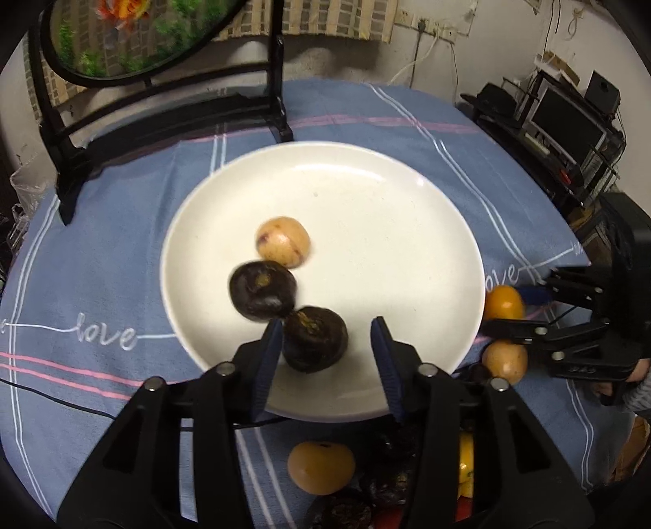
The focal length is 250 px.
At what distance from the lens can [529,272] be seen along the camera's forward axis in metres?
0.21

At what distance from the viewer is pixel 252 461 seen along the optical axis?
0.12 meters

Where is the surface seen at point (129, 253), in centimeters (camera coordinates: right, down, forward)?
(-18.7, -0.4, 18.5)

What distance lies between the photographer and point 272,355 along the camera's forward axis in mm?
97

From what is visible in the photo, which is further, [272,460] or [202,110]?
[202,110]

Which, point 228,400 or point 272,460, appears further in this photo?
point 272,460

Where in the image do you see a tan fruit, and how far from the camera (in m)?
[283, 242], 0.175 m

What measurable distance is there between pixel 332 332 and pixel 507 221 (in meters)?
0.27

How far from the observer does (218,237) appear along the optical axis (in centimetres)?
19.8

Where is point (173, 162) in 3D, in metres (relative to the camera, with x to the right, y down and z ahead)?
(-0.196, -0.124, 0.264)

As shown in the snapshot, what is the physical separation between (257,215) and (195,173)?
117 millimetres

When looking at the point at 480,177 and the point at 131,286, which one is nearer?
the point at 131,286

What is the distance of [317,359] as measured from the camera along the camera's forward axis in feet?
0.45

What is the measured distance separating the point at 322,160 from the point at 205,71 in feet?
0.66

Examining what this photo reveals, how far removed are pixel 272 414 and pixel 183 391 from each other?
0.298ft

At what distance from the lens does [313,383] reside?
14.1 centimetres

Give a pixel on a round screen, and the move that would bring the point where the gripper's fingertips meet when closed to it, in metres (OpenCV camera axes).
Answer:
(163, 114), offset (-0.217, -0.229, 0.113)

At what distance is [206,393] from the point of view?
0.203ft

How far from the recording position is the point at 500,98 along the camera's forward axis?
29.23 inches

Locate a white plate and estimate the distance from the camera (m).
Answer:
[406, 228], 0.228 m
